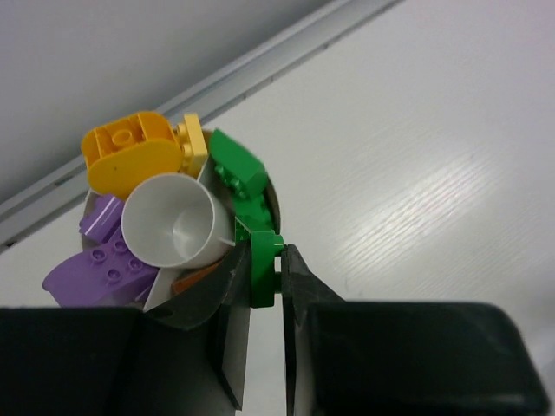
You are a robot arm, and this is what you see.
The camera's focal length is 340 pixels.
If this image were displayed normally, would the yellow lego at (132, 149) show up on the right or left half?
[A] left
[B] right
[A]
After a vertical flip (top swapped with bottom), which half of the image would the yellow lego at (132, 149) be in, left or right?
[A] right
[B] left
[B]
